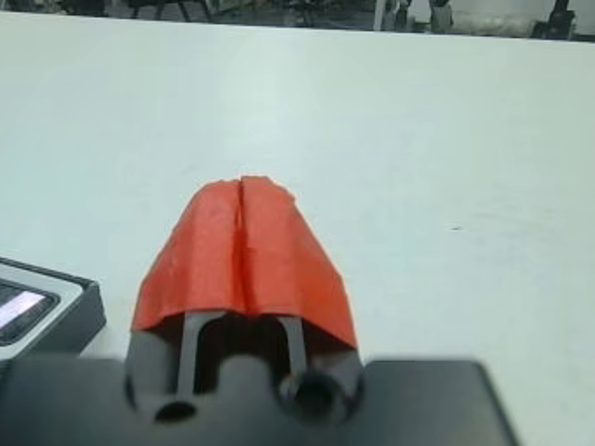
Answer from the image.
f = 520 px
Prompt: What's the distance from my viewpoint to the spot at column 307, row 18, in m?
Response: Looks like 3.021 m.

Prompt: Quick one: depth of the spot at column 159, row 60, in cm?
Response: Approximately 53.7 cm.

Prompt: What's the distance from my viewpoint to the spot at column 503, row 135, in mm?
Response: Estimated at 370 mm.

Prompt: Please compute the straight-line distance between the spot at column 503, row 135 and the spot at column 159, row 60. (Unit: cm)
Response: I get 34.6 cm.

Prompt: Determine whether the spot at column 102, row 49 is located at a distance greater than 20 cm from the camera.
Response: yep

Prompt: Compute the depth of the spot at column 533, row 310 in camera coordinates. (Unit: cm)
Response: Roughly 21.8 cm.

